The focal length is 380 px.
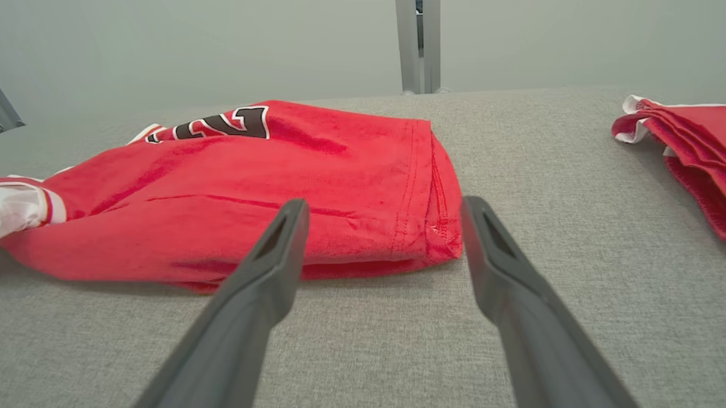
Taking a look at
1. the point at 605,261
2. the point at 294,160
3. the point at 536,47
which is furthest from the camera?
the point at 536,47

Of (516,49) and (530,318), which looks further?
(516,49)

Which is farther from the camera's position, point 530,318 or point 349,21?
point 349,21

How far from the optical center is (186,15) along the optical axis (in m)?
0.725

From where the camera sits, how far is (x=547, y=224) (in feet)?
0.796

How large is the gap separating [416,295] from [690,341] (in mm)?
133

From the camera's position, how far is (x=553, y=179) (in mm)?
277

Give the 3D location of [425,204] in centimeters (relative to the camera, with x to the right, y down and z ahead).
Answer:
(4.2, 0.0, 25.4)

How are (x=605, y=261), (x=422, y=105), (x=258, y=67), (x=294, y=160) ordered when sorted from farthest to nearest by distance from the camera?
(x=258, y=67)
(x=422, y=105)
(x=294, y=160)
(x=605, y=261)

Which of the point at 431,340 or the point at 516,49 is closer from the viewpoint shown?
the point at 431,340

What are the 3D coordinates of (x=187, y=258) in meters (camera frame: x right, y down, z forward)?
(-0.098, 0.031, 0.216)

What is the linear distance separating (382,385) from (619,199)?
7.81 inches

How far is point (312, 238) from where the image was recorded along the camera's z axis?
0.677 feet

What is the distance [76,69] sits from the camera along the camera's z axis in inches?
32.81

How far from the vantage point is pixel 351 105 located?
44.9 cm

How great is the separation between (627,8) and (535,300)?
76.6 centimetres

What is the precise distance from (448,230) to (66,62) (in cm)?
98.2

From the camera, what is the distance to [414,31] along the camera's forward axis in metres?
0.694

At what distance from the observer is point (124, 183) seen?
0.293 m

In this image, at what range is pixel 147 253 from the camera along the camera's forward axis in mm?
224

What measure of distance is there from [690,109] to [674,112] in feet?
0.095

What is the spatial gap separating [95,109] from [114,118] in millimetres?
509

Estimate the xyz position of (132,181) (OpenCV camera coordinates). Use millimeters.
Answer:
(-176, -17, 293)
